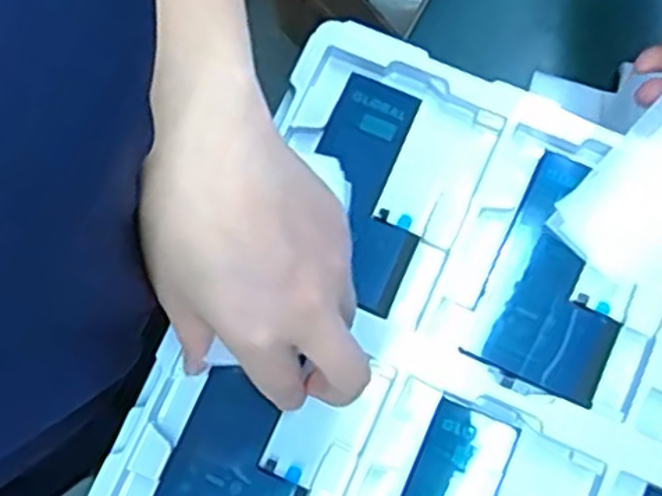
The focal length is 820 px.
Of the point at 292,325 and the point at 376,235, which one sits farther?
the point at 376,235

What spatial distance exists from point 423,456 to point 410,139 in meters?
0.153

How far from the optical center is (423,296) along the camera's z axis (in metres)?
0.391

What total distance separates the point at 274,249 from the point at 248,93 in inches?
2.43

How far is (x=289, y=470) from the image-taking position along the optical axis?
382mm

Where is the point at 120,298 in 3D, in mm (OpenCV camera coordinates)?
(-77, 18, 301)

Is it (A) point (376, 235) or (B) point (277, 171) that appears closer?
(B) point (277, 171)

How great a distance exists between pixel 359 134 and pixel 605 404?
0.174 meters

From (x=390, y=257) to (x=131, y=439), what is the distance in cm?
14.9

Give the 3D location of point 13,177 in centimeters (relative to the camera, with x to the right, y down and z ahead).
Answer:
(-7.8, -1.8, 20.1)

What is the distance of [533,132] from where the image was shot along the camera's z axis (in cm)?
40.1

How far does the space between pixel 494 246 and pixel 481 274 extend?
15mm

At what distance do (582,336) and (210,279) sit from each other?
184 mm

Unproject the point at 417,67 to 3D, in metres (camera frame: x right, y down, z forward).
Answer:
(0.043, -0.090, 0.410)

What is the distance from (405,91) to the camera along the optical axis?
0.413 m

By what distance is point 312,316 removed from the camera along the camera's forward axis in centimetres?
32.0

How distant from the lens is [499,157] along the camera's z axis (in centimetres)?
40.3

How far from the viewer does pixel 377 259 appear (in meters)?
0.397

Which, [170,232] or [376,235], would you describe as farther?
[376,235]

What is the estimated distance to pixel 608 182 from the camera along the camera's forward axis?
0.395 meters

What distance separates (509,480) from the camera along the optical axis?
1.223 ft
